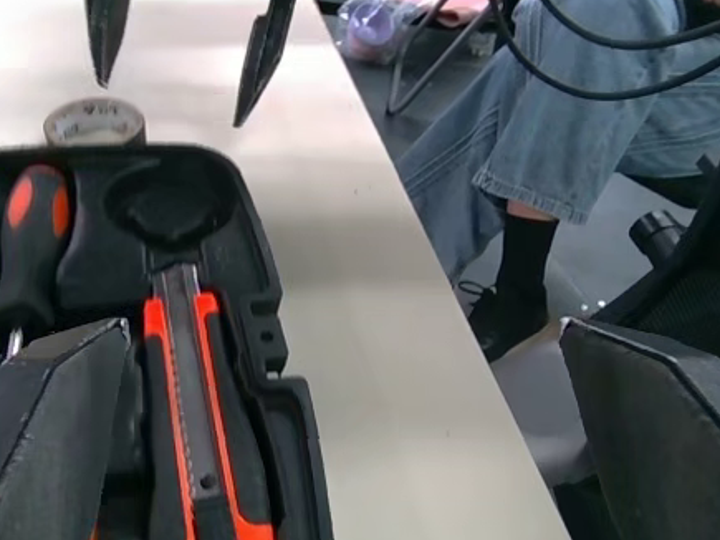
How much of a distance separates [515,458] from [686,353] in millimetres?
168

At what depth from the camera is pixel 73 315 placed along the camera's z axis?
0.781 feet

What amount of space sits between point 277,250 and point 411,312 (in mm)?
66

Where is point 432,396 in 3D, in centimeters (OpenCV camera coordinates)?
(2.8, 4.9, 25.4)

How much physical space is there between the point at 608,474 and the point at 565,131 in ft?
2.853

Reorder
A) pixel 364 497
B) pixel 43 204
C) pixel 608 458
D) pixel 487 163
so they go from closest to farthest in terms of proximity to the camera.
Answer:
pixel 608 458 → pixel 364 497 → pixel 43 204 → pixel 487 163

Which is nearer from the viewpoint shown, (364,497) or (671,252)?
(364,497)

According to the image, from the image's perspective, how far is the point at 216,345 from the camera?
235 mm

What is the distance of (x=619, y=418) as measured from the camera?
89 mm

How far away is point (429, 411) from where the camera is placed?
24.8 centimetres

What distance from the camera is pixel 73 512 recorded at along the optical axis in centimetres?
7.3

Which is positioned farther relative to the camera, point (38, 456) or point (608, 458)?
point (608, 458)

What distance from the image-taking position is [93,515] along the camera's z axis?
0.264 feet

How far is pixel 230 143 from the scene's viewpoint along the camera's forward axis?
1.153ft

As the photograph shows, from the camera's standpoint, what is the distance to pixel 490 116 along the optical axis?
0.951 metres

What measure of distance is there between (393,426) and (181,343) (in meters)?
0.083

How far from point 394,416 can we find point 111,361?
0.165m

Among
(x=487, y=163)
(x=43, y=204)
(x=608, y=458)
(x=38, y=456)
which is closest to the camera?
(x=38, y=456)

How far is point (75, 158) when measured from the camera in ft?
0.948

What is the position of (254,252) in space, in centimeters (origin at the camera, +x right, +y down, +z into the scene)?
(-4.3, -0.7, 26.6)

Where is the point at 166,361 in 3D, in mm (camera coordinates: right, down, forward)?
(-68, 33, 227)

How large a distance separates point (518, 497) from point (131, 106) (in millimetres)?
268

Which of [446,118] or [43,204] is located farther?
[446,118]
